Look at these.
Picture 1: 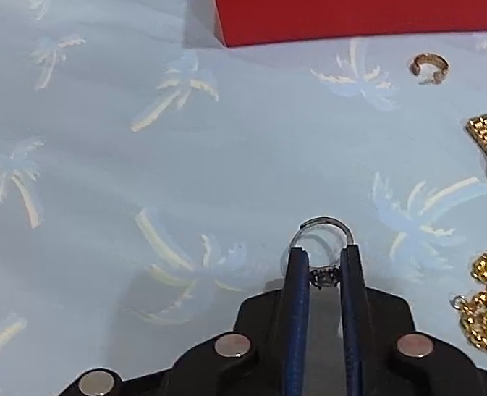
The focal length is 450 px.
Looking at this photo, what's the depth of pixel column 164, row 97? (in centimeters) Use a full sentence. From the lens, pixel column 164, row 97 is about 20.4cm away.
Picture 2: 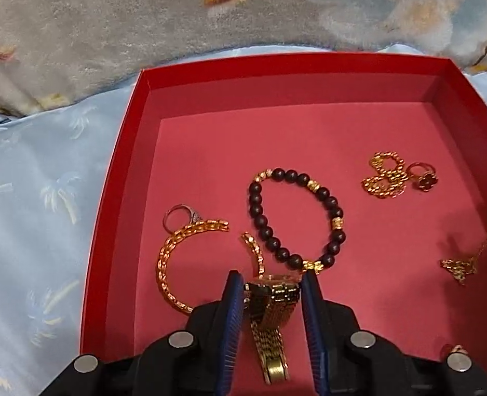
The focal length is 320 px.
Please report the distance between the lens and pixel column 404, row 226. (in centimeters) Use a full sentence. Measured from the camera, pixel column 404, row 226 is 17.6cm away.
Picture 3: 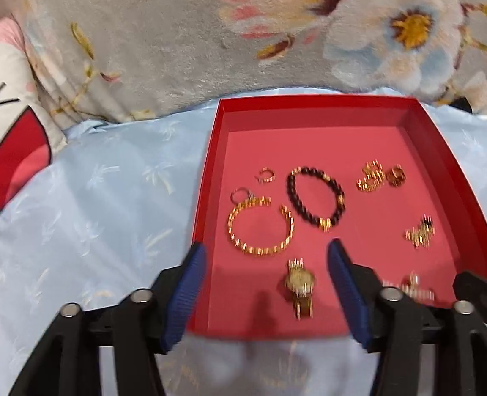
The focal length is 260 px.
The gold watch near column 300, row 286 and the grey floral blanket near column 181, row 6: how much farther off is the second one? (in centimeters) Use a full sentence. The distance from the camera to the grey floral blanket near column 181, row 6 exceeds that to the gold watch near column 300, row 286 by 7.7cm.
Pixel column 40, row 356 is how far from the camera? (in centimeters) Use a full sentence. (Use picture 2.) The estimated depth of pixel column 40, row 356 from the camera is 14.6cm.
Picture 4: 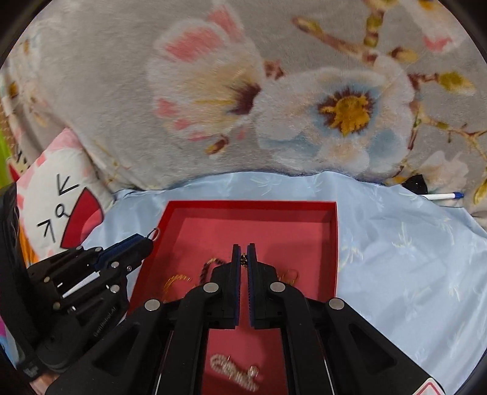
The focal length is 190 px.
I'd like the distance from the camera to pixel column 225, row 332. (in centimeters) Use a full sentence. The range from the camera to pixel column 225, row 332 is 19.0cm.
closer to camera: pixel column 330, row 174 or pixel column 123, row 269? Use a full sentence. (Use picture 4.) Comparing how far pixel column 330, row 174 and pixel column 123, row 269 are from the camera, the nearer is pixel column 123, row 269.
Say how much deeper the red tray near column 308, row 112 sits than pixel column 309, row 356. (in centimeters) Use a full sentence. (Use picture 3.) The front-to-back separation from pixel column 309, row 356 back to the red tray near column 308, row 112 is 12.7cm.
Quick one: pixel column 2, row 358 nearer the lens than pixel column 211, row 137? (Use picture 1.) yes
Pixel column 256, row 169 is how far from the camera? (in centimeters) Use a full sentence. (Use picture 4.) Measured from the camera, pixel column 256, row 169 is 32.1cm away.
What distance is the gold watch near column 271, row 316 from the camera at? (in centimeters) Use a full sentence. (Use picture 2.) The gold watch near column 271, row 316 sits 13.2cm from the camera.
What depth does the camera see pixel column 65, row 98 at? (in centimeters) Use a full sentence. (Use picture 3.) The camera is separated from pixel column 65, row 98 by 37.9cm.
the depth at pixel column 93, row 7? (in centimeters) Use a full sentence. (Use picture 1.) The range from the camera to pixel column 93, row 7 is 26.5cm.
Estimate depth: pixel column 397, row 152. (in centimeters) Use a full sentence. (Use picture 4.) The distance from the camera to pixel column 397, row 152 is 19.7cm.
